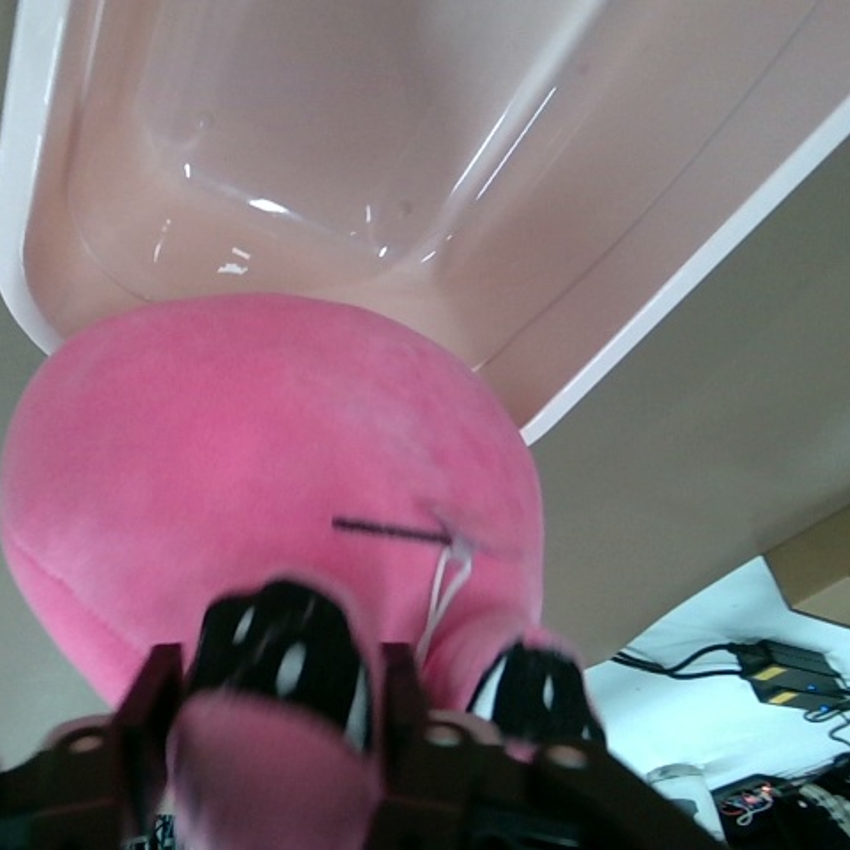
Sideways and up-down adjustment to point the claw at the toy at pixel x=273, y=486, in cm? Round it.

left: 0 cm and up: 4 cm

Going 5 cm along the direction the fingers point: short of the toy at pixel x=273, y=486 still?

no

